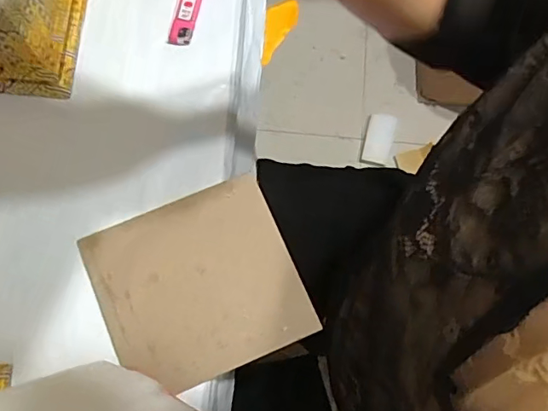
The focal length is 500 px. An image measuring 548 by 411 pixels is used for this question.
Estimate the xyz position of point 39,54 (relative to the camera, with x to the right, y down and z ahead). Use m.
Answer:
(-0.210, -0.133, 0.439)

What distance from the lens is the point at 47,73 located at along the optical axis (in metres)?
0.448

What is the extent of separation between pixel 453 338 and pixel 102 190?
32.1 cm

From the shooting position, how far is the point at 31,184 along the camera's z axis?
0.439 m

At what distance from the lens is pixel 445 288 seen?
287mm

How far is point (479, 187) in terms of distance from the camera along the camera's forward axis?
0.286 metres

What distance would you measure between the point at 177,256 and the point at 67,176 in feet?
0.413

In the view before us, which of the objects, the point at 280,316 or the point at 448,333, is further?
the point at 280,316

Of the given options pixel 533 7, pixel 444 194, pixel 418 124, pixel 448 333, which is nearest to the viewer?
pixel 448 333

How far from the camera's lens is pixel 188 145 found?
1.517 feet

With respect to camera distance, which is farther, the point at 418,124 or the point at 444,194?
the point at 418,124

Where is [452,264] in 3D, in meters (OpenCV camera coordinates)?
(0.100, 0.034, 0.286)

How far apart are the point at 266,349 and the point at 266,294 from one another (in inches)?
1.83

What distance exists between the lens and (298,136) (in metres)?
1.245

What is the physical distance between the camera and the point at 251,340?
0.418 m

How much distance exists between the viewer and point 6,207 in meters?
0.429

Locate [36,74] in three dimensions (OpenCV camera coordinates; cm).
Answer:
(-21.7, -11.8, 44.6)

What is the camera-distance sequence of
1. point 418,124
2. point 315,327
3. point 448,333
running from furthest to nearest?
point 418,124
point 315,327
point 448,333

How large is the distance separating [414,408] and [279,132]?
3.291ft

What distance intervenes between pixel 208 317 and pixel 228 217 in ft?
0.295

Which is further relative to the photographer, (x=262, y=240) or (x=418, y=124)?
(x=418, y=124)

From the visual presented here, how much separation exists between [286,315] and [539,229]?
230 mm

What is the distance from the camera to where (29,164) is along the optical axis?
17.33 inches
